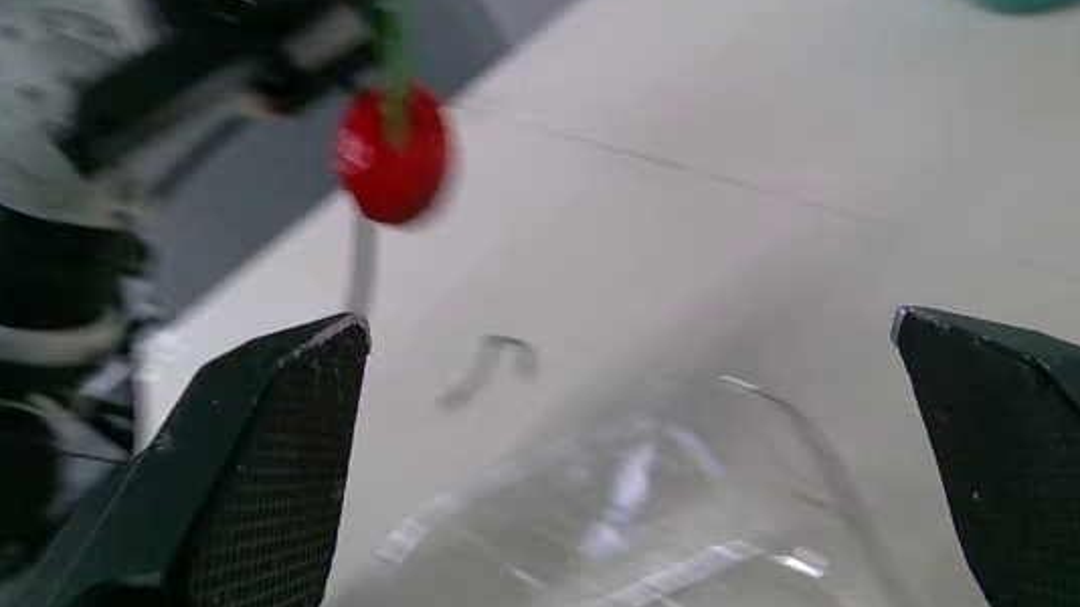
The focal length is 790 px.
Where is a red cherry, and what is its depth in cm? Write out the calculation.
Position in the image: (391, 160)
Endpoints: (336, 153), (447, 153)
Apparent size = 447 - 336 = 111 px
Physical size: about 2.5 cm
Depth = focal length * physical size / apparent size = 790 * 2.5 / 111 = 17.8 cm
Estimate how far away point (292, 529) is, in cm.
7.2
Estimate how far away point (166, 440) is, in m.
0.065
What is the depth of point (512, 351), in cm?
43.1
